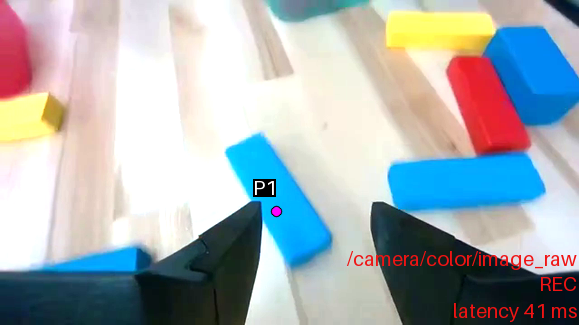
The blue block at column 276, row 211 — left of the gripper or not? Yep
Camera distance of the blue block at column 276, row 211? Approximately 149 mm
